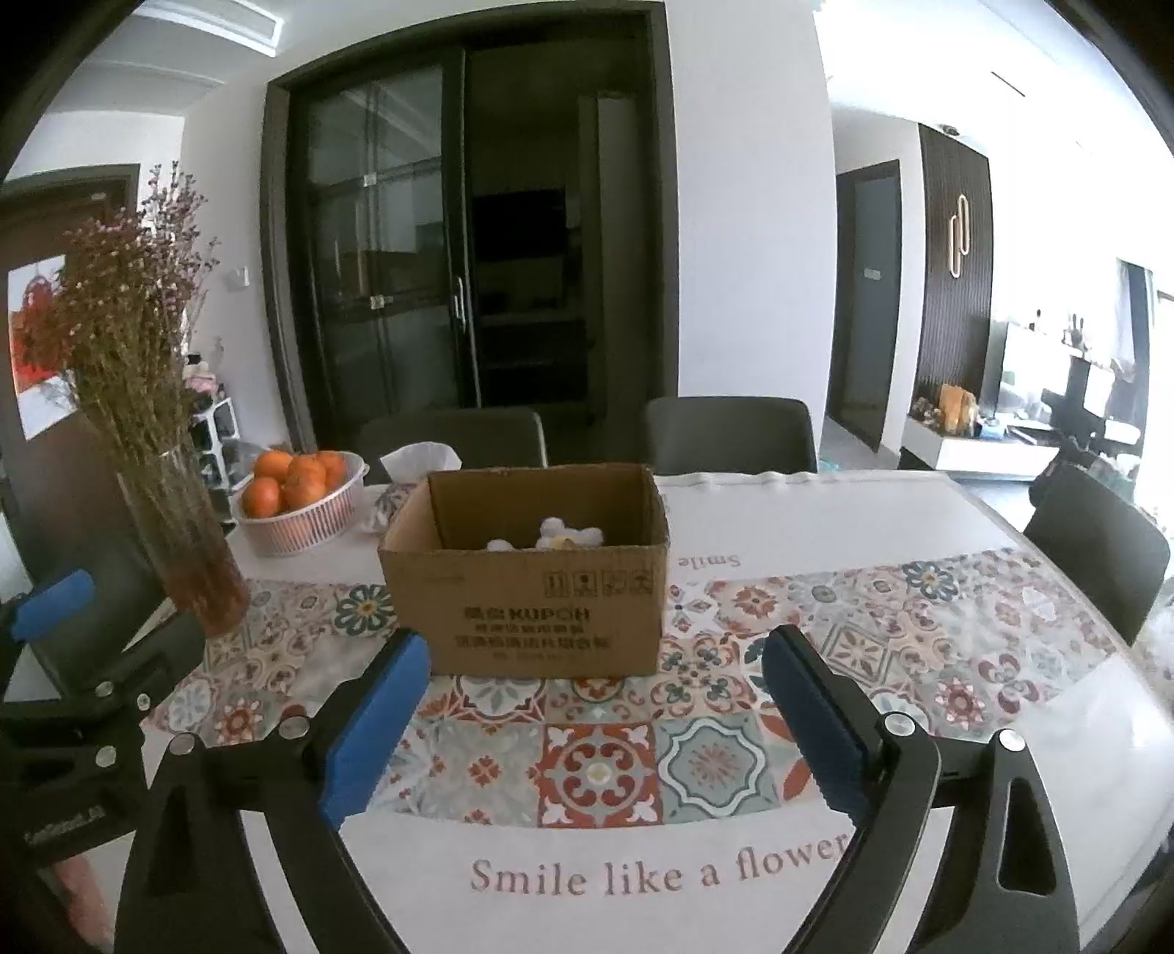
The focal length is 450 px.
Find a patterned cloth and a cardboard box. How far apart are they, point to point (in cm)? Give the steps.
Patterned cloth: pixel (955, 643), depth ≈ 38.0 cm
Cardboard box: pixel (523, 614), depth ≈ 35.7 cm
Offset across the image ≈ 48.0 cm
Depth offset = 38.0 − 35.7 = 2.3 cm
Total distance = √(offset across the image² + depth offset²) = √(48.0² + 2.3²) = 48.1 cm
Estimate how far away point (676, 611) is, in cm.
48.2
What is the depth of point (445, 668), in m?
0.394
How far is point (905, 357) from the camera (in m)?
2.262
